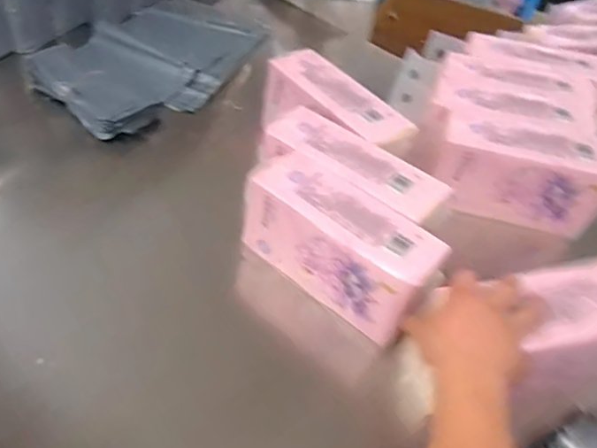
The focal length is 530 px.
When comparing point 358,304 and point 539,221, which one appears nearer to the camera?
point 358,304

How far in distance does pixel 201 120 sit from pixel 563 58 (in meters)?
0.67

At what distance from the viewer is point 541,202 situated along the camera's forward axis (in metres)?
0.82

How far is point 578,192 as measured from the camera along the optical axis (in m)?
0.80

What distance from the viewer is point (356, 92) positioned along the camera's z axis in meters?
0.82

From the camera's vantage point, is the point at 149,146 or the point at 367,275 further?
the point at 149,146

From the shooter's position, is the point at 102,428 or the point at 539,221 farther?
the point at 539,221

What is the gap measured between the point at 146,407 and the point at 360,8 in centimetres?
96.5

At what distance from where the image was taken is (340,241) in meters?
0.62

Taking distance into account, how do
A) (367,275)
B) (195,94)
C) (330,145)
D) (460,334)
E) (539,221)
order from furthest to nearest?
(195,94) > (539,221) > (330,145) > (367,275) > (460,334)

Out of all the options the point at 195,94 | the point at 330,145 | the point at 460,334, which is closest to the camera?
the point at 460,334

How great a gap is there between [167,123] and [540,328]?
2.106 ft

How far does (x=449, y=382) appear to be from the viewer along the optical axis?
45.0 centimetres

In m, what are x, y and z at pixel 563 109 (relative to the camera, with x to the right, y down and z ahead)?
(0.415, -0.182, 0.890)

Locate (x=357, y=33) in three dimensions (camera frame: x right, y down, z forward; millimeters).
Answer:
(131, -441, 1238)

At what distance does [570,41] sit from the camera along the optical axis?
1073 mm

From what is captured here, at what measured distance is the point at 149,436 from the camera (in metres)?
0.74

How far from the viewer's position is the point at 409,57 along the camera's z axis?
38.26 inches

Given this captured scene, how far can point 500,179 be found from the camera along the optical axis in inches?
31.65

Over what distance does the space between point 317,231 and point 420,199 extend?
143 mm

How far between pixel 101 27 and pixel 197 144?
14.74 inches

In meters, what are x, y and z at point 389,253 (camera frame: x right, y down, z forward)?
(0.100, 0.033, 0.613)

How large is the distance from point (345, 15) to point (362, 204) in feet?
2.42
